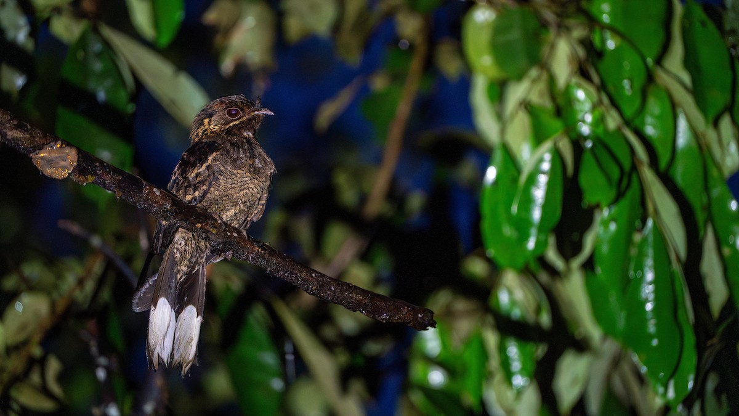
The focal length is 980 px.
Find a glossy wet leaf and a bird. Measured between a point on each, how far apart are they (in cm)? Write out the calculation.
Glossy wet leaf: at (658, 316), depth ≈ 86.6 cm
Bird: at (225, 197), depth ≈ 80.0 cm
Difference across the image ≈ 38.7 cm
Depth difference = 86.6 - 80.0 = 6.6 cm
Straight-line distance = √(difference across the image² + depth difference²) = √(38.7² + 6.6²) = 39.3 cm
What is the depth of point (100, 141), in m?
0.930
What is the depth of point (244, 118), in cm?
80.7
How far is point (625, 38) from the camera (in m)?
0.942
